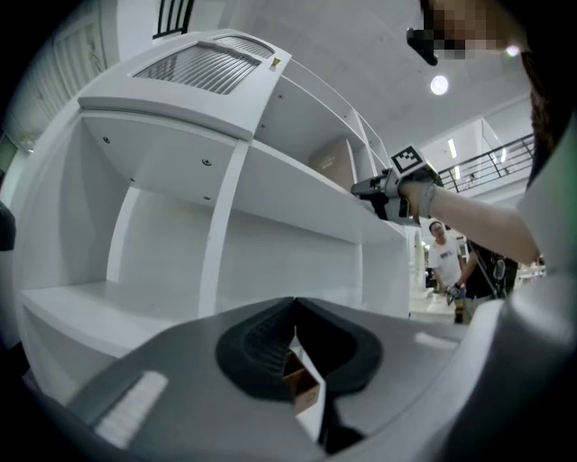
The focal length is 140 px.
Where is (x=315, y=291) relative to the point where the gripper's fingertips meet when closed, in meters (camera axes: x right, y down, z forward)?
(0.087, 0.195, 0.409)

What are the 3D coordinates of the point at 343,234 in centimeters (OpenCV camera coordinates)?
(22.0, 1.5, 56.0)

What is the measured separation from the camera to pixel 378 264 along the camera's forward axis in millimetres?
616

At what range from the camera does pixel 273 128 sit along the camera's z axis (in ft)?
1.415

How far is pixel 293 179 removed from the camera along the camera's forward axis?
0.777 ft

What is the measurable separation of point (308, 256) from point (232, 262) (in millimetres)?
288

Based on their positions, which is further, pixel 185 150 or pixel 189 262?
pixel 189 262

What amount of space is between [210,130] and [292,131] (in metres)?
0.407

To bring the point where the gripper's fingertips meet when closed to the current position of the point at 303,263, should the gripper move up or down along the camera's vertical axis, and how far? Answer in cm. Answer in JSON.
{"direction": "down", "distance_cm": 7.1}

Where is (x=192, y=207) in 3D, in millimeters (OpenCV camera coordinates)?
(-285, -65, 339)

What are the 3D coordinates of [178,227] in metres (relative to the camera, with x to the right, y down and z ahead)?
(-0.312, -0.008, 0.314)

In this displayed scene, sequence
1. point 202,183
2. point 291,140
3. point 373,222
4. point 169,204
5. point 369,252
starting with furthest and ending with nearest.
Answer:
point 369,252 → point 291,140 → point 373,222 → point 169,204 → point 202,183

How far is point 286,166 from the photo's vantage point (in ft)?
0.674

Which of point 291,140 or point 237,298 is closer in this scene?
point 237,298

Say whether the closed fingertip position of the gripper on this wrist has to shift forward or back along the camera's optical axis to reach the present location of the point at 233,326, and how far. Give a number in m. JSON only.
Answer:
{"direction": "back", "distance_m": 0.050}

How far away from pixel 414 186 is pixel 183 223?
560 millimetres

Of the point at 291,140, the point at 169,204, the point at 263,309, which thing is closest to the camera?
the point at 263,309

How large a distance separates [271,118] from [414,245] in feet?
5.884

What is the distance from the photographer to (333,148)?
18.45 inches

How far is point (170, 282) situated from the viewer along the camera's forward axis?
0.914ft

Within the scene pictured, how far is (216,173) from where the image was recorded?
0.197m

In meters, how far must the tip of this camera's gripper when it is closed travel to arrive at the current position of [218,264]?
0.079

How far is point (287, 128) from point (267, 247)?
17.21 inches

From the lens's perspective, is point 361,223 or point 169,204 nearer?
point 169,204

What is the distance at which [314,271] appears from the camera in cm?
53.3

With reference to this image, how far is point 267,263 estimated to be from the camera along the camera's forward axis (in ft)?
1.439

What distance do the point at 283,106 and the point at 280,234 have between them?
43.3cm
